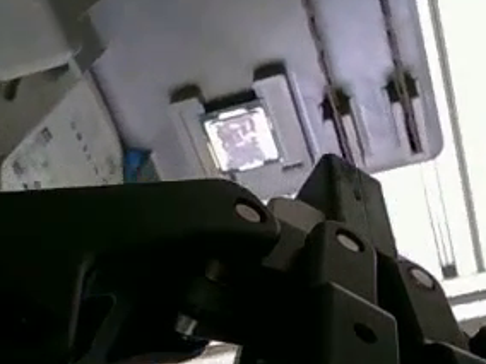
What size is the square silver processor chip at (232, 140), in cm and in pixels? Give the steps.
Physical size ≈ 3.5 cm
Edge pixels: (211, 147), (272, 130)
Apparent size = √((272 − 211)² + (147 − 130)²) = 63 px
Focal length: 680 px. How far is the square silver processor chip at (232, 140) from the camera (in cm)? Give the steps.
Distance from the camera = focal length × physical size ÷ apparent size = 680 × 3.5 ÷ 63 = 37.8 cm
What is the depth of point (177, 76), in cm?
35.6
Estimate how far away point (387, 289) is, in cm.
12.1
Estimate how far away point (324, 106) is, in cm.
36.3
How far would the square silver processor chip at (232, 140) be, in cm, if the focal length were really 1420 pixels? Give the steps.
Distance from the camera = focal length × physical size ÷ apparent size = 1420 × 3.5 ÷ 63 = 78.9 cm
